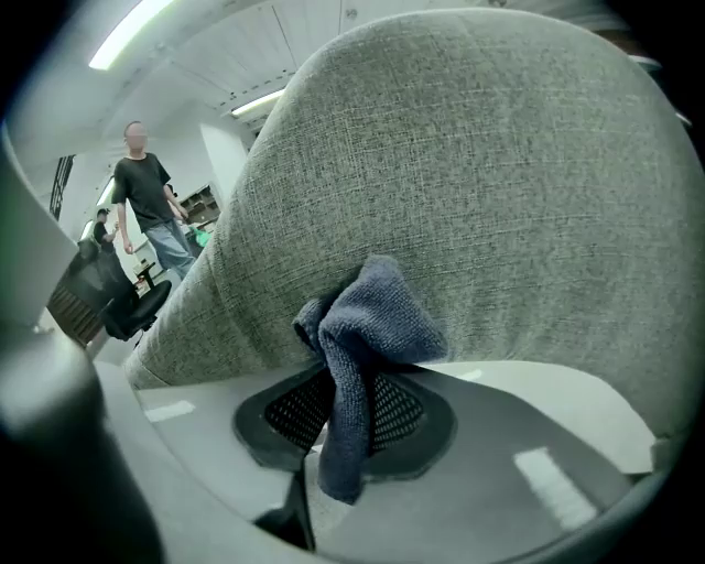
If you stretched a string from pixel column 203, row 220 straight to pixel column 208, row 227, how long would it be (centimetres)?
41

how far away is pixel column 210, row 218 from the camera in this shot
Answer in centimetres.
224

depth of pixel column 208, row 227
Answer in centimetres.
207

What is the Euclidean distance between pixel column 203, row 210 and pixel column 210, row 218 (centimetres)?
20

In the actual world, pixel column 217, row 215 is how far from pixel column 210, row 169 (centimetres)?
78

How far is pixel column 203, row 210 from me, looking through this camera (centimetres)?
214

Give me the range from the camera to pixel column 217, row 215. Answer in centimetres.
225

